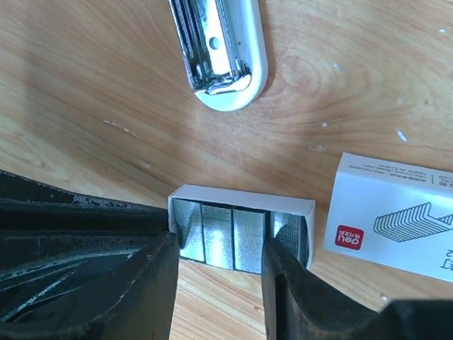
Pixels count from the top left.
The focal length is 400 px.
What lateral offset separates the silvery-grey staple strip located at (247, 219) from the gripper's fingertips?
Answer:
1.1 cm to the right
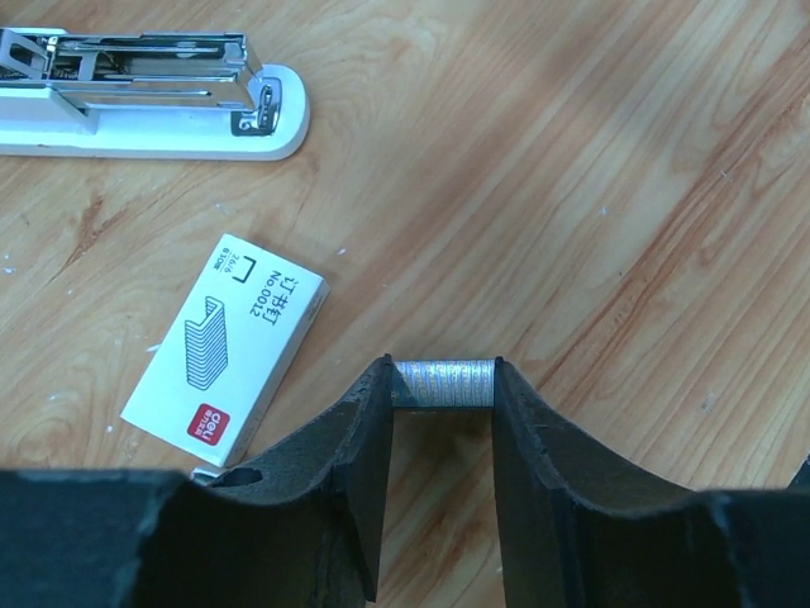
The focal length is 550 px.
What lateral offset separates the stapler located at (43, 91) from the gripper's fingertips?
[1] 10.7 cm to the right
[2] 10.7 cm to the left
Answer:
2
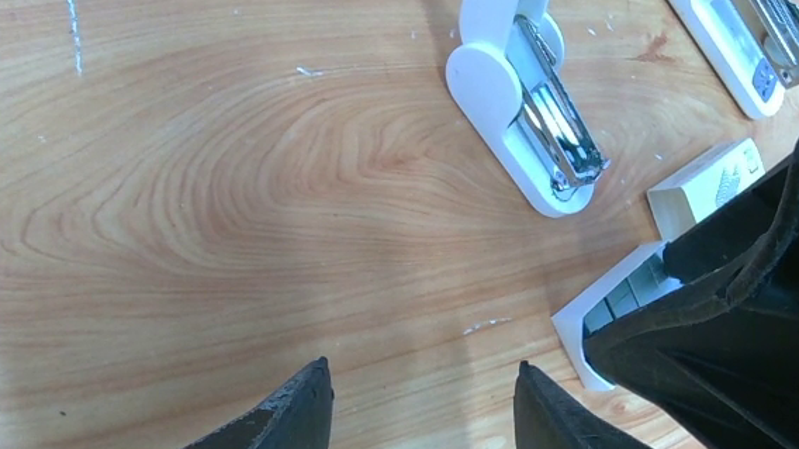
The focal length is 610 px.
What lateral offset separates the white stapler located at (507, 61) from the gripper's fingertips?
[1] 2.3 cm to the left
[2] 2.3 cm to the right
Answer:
2
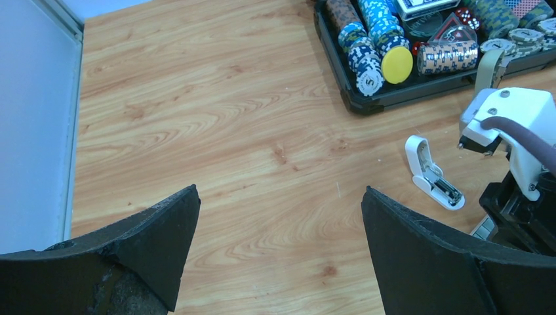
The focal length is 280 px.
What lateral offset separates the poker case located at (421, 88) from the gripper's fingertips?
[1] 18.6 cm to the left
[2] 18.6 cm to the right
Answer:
2
